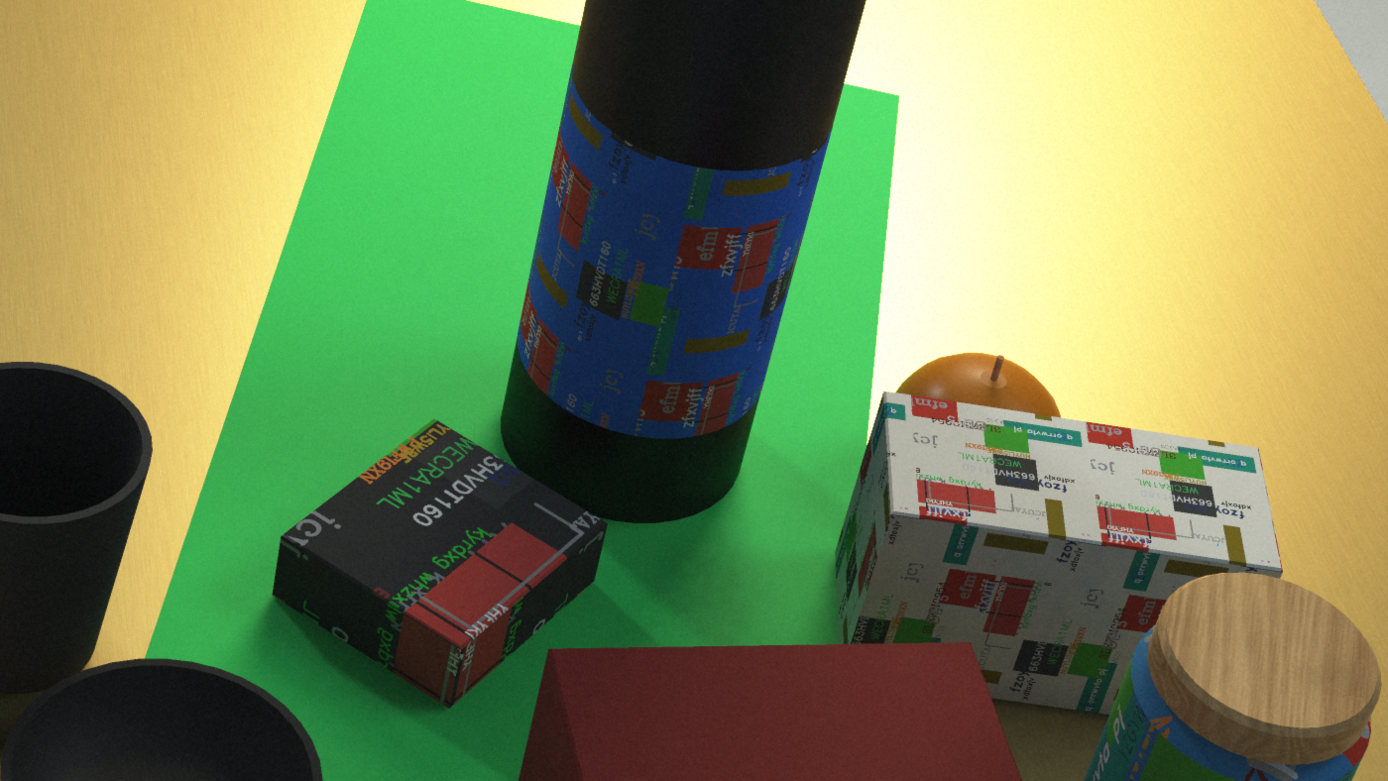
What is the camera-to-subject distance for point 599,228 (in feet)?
3.477

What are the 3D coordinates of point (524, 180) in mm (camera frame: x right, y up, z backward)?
(-66, 82, -1270)

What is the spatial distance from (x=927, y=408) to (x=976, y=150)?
283 mm

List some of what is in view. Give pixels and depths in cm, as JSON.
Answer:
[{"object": "jar", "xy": [1242, 689], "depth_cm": 91.6}]

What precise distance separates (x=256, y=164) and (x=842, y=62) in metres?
0.303

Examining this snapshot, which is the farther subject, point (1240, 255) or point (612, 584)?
point (1240, 255)

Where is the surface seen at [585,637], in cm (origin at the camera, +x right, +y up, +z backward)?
(-3.6, -8.3, -108.3)

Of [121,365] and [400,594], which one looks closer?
[400,594]

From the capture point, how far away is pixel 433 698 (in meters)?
1.047

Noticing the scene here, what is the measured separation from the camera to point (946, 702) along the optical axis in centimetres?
98.2

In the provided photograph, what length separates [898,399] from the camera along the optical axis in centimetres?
108.8

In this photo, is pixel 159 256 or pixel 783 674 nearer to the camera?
pixel 783 674

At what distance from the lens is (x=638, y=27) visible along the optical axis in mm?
1011

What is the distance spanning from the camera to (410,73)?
1.310 meters

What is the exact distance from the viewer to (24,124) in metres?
1.237

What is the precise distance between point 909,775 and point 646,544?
19.6 centimetres

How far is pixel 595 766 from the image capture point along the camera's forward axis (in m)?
0.934

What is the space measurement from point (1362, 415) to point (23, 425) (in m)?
0.528
